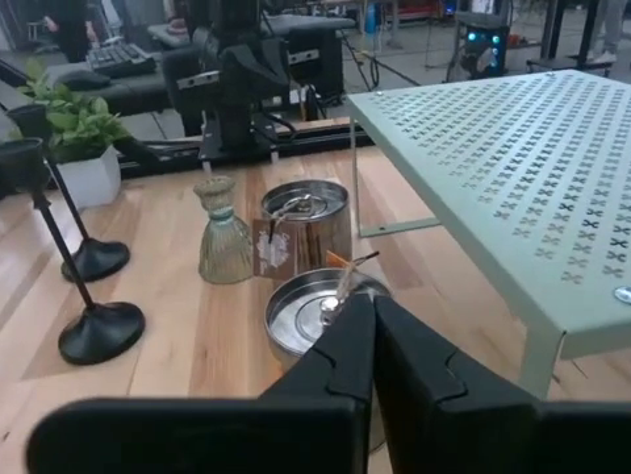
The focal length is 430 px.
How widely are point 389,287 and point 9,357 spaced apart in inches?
12.87

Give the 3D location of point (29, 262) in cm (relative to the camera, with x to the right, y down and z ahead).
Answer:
(-32.1, 2.9, 49.0)

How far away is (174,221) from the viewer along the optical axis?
0.544 metres

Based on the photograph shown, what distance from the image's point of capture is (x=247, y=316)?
0.376 m

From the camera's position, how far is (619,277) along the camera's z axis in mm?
140

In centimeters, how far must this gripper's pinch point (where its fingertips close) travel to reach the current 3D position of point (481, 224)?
9.2

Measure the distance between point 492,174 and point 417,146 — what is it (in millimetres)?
58

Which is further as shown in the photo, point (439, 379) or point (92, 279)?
point (92, 279)

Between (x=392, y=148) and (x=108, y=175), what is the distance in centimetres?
46.6

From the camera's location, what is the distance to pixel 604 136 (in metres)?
0.254

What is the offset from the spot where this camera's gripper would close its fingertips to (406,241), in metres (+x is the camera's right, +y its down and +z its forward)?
(0.083, -0.014, 0.345)

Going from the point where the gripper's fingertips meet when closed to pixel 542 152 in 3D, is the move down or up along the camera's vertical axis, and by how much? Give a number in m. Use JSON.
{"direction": "up", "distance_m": 0.068}

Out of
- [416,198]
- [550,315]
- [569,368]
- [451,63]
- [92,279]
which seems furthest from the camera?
[451,63]

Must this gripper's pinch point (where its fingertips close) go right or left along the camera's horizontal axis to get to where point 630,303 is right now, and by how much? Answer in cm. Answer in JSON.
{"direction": "right", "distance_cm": 8.4}

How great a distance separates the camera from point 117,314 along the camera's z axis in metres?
0.371

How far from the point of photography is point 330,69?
0.522m

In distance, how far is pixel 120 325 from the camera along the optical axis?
1.188 ft

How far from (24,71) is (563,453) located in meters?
0.755

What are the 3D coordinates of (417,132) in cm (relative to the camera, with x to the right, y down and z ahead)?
(7.0, -7.2, 29.1)

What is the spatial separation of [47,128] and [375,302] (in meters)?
0.406

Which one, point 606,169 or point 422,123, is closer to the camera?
point 606,169

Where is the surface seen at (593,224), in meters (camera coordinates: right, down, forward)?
(0.114, -0.005, 0.170)

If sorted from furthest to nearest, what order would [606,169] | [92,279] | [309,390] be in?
[92,279] > [606,169] > [309,390]

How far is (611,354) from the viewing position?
29.6cm

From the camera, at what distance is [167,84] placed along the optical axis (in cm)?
45.1

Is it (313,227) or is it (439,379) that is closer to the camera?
(439,379)

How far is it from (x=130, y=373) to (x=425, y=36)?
4.024 meters
